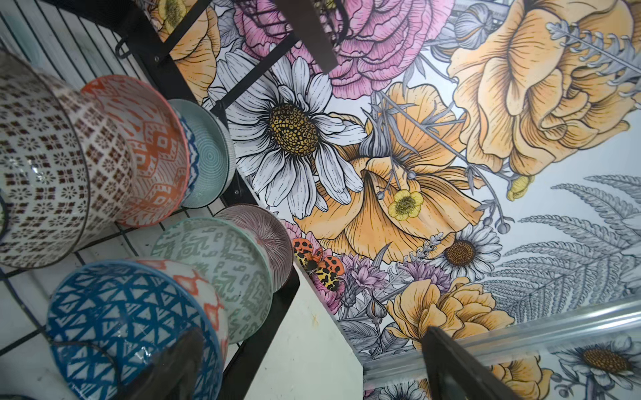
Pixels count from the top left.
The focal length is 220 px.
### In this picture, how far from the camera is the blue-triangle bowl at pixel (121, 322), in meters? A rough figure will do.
Roughly 0.18m

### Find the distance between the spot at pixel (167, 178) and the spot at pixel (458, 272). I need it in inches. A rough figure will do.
Roughly 21in

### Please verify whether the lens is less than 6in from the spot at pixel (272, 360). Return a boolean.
False

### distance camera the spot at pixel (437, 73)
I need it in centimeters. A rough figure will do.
Roughly 36cm

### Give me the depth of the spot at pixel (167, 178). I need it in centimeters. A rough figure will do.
Roughly 24cm

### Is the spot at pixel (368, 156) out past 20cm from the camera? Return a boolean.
True

